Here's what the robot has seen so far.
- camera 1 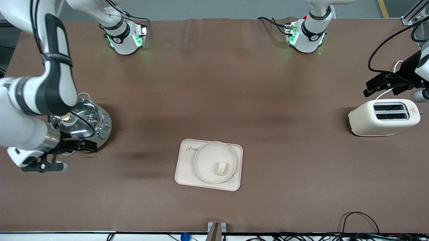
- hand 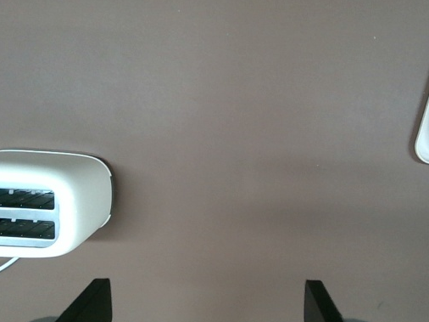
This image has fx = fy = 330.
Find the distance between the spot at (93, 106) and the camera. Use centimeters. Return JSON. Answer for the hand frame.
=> {"estimate_cm": 58.8}
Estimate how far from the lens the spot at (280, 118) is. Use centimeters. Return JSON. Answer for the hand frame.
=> {"estimate_cm": 59.2}
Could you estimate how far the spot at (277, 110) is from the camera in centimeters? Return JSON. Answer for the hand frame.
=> {"estimate_cm": 59.0}
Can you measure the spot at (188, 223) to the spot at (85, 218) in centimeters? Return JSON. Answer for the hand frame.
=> {"estimate_cm": 19.5}
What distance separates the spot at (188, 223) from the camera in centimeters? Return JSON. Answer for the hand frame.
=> {"estimate_cm": 61.3}
